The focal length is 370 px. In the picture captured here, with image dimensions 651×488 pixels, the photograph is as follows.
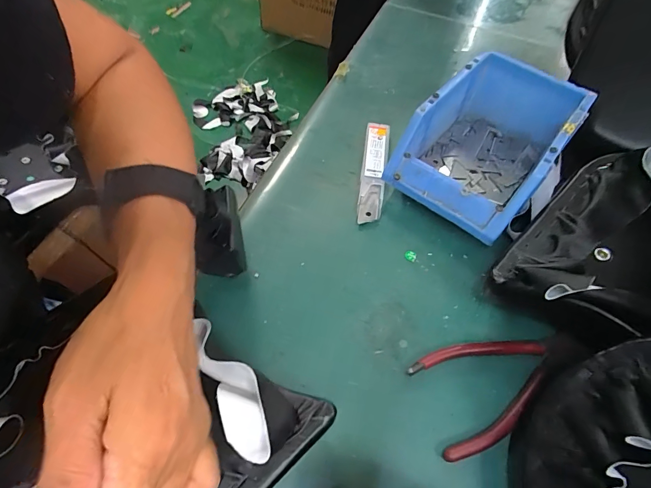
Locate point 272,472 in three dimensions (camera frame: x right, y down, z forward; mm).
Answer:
(-29, 126, 207)

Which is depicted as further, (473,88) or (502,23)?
(502,23)

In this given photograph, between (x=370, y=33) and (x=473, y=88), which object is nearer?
(x=473, y=88)

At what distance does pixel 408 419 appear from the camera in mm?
265

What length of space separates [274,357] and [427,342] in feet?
0.396

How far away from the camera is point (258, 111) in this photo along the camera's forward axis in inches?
55.89

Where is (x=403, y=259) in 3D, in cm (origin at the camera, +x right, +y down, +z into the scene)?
(7.1, 1.4, 33.9)

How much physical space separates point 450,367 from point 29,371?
0.925 ft

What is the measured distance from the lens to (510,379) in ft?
0.939

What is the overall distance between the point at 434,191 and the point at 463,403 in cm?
17.6

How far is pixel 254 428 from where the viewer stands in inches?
8.27

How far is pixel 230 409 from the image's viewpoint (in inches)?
8.31

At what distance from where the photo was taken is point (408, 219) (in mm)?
363

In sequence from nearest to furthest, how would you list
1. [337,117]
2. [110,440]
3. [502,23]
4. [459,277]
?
[110,440] → [459,277] → [337,117] → [502,23]

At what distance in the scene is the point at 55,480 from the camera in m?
0.139

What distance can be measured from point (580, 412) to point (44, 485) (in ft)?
0.885

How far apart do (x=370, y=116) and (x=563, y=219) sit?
0.243 meters

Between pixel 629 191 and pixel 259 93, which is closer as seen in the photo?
pixel 629 191

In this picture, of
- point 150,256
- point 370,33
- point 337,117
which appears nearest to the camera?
point 150,256

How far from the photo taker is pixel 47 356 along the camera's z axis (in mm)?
230

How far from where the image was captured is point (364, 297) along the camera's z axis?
12.52 inches

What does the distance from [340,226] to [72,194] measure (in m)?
0.416

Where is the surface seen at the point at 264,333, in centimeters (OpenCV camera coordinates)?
(-4.8, 6.9, 29.2)
